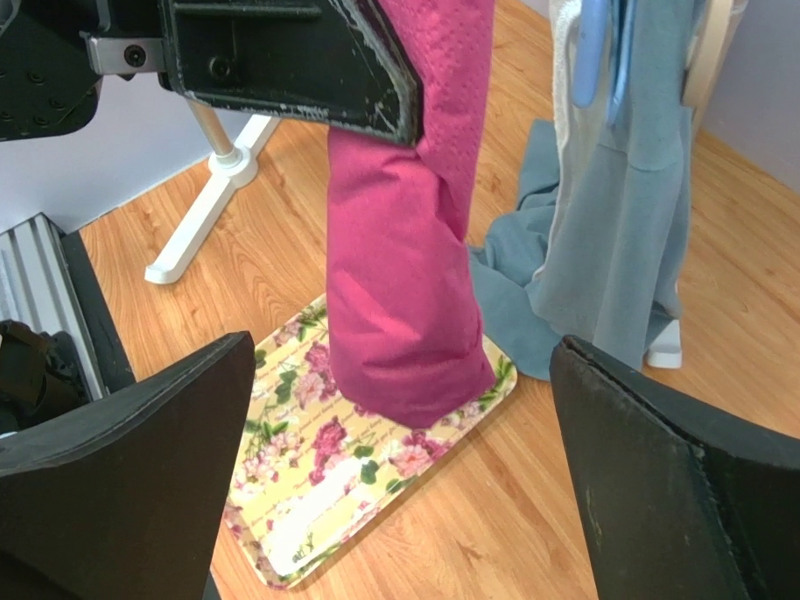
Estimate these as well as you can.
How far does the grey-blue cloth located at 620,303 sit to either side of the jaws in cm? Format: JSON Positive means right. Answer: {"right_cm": 12.4}
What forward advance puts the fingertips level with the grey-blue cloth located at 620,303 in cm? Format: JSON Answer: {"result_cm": 11.1}
